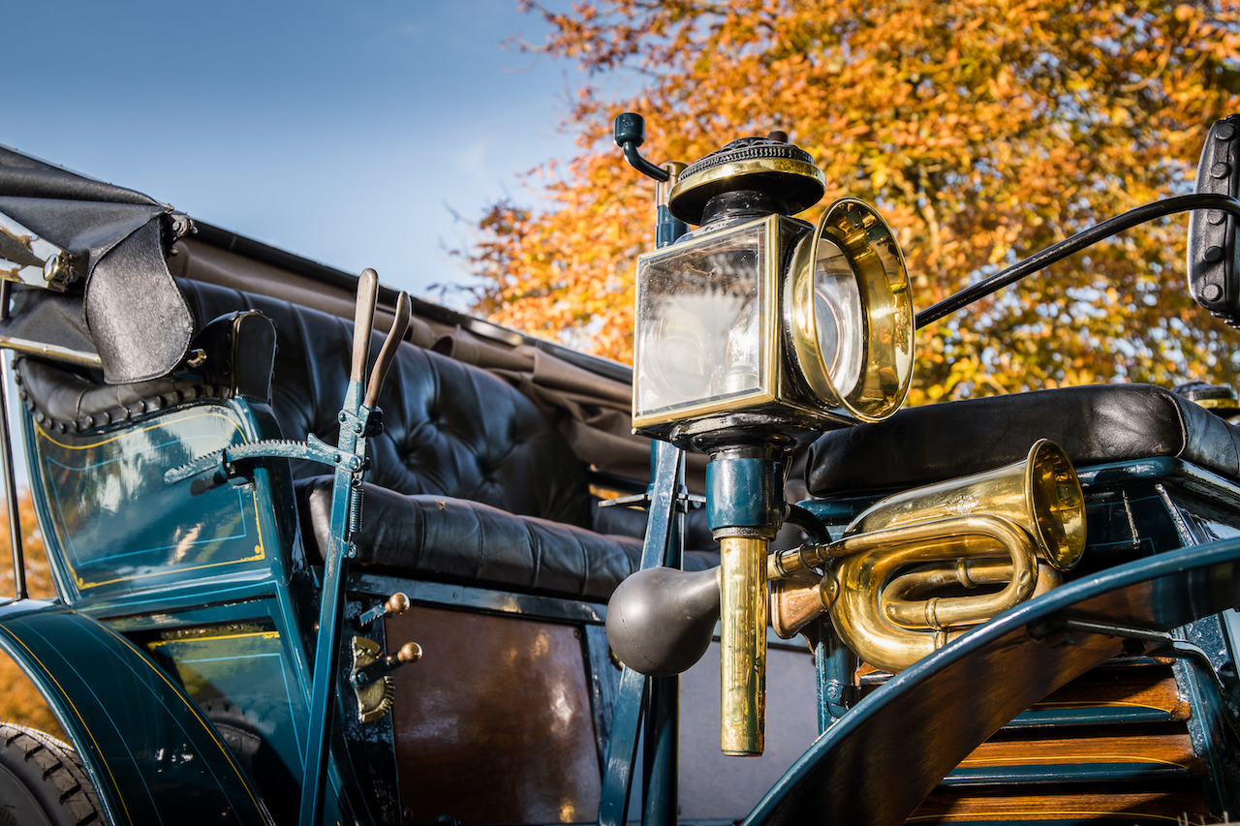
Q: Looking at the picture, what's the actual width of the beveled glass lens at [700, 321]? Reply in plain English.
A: Looks like 99 millimetres.
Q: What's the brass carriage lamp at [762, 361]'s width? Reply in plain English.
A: roughly 204 millimetres
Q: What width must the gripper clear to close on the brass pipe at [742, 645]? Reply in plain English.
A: Best guess: 33 millimetres.
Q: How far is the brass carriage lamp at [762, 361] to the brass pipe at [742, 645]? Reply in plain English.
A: Somewhere around 208 millimetres.
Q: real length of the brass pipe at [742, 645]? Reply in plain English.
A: It's about 160 millimetres long.
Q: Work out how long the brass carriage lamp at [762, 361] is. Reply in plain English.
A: About 465 millimetres, I think.
